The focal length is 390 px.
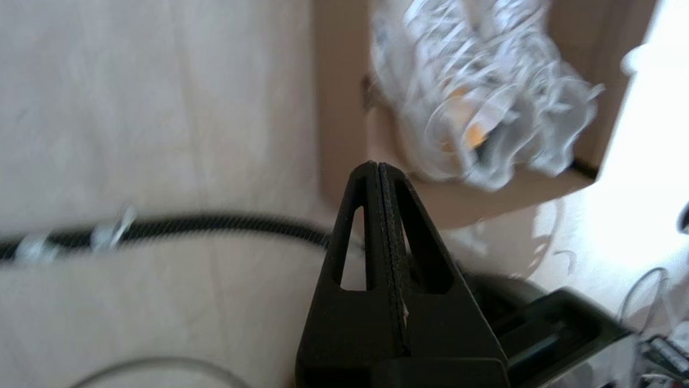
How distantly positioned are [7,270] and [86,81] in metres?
0.19

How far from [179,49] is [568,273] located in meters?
0.80

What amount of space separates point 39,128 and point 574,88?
49.9 cm

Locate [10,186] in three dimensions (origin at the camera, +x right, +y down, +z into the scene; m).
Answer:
(-0.282, -0.006, 0.320)

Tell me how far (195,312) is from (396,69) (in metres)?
0.35

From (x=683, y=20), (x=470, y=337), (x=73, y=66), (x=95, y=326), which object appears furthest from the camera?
(x=683, y=20)

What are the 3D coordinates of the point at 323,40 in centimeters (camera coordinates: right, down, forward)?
(-2.0, -14.3, 35.6)

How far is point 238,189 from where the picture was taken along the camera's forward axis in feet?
1.34

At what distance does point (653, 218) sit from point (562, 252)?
29.6 centimetres

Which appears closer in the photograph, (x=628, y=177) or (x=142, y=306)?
(x=142, y=306)

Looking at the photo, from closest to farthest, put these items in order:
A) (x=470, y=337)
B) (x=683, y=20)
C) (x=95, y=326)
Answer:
(x=470, y=337)
(x=95, y=326)
(x=683, y=20)

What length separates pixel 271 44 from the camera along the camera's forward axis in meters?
0.36

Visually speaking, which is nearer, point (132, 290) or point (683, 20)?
point (132, 290)

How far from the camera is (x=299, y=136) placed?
415 millimetres

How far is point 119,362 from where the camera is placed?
1.410ft

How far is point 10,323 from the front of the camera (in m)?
0.36

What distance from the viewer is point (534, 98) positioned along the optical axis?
1.243 feet

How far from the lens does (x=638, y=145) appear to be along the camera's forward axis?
704 mm

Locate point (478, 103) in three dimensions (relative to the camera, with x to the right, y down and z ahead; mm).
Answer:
(124, -84, 357)

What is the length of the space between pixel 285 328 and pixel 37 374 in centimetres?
26.7

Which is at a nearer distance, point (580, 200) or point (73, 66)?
point (73, 66)

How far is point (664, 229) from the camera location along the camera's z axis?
89.7cm

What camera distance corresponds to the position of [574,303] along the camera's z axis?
45.0cm
